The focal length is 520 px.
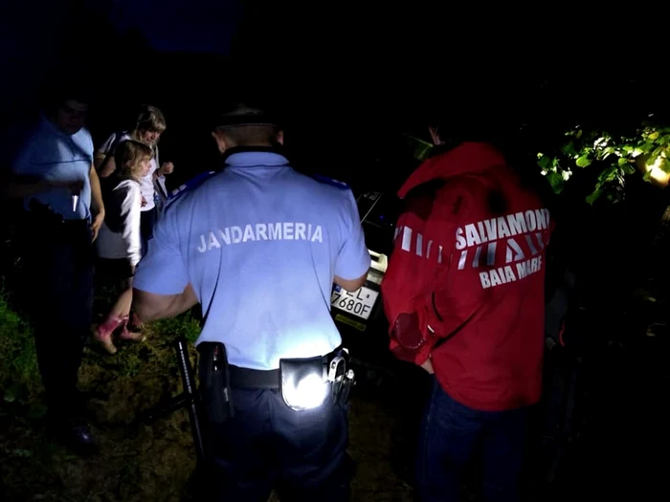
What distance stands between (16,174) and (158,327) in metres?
2.00

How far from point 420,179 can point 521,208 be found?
0.45 meters

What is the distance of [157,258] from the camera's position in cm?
205

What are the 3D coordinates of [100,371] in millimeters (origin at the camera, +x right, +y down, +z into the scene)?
(-1820, 934, 4031)

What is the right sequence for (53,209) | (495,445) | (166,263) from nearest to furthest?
(166,263)
(495,445)
(53,209)

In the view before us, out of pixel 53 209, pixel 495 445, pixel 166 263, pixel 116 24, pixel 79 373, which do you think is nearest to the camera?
pixel 166 263

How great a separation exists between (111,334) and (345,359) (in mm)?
2755

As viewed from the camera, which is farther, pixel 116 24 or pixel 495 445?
pixel 116 24

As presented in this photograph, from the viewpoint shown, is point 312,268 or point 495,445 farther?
point 495,445

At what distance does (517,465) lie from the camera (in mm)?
2521

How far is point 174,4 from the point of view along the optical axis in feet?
24.1

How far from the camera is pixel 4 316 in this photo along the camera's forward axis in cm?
416

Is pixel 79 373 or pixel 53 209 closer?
pixel 53 209

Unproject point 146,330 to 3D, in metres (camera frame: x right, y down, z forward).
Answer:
(-1.66, 0.70, 4.59)

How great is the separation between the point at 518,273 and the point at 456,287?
11.2 inches

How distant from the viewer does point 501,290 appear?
7.25 feet

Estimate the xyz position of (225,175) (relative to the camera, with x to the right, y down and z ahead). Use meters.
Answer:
(-0.42, -0.29, 2.01)

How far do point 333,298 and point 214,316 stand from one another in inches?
70.0

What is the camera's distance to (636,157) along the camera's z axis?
3.00 m

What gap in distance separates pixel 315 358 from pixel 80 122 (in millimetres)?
2170

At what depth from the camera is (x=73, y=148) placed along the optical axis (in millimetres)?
3205

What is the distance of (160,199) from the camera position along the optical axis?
16.5ft

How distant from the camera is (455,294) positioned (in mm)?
2223
